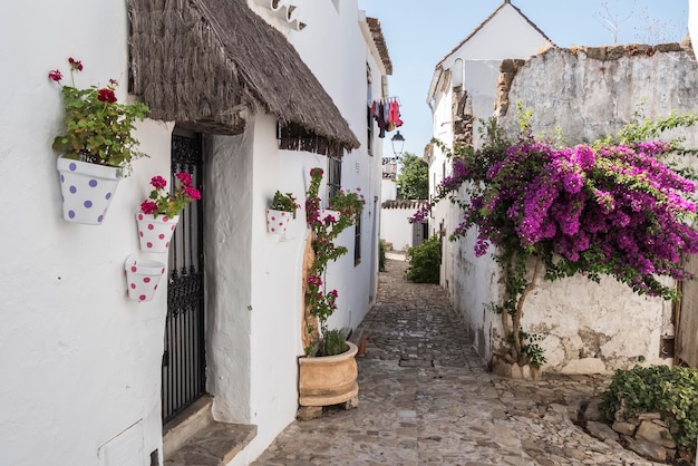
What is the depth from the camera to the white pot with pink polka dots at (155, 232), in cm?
314.8
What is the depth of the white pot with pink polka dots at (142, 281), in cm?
303.9
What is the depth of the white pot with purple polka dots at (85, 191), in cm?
244.7
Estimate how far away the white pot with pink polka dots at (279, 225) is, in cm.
503.9
